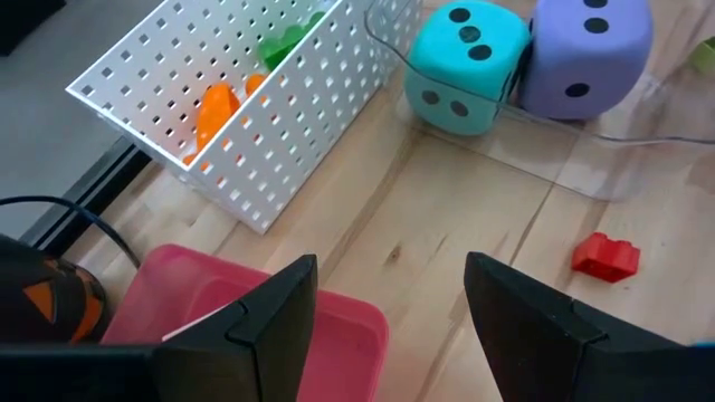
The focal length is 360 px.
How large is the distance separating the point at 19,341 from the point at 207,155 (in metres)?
0.155

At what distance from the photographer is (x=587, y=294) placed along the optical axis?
271 mm

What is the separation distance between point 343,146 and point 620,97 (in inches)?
9.45

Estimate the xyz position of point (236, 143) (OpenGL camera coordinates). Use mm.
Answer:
(-84, 41, -243)

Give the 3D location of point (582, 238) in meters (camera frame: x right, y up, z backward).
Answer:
(0.178, -0.027, -0.288)

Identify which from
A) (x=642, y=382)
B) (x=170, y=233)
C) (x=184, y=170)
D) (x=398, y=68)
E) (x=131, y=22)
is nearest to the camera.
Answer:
(x=642, y=382)

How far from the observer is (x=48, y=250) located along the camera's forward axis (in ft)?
1.091

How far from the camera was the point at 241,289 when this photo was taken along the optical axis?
0.309 meters

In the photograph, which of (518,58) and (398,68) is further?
(398,68)

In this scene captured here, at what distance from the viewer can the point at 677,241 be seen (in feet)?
0.907

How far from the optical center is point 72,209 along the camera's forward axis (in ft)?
1.130

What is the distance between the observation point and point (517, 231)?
0.298 metres

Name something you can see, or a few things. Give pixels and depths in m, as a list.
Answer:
- pink tray (342, 342): 0.281 m

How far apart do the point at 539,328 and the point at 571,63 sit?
0.886 feet

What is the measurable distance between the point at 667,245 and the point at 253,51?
1.384ft

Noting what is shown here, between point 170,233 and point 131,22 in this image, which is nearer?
point 170,233

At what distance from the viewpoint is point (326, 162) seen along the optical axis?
351 mm

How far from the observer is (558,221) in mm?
296
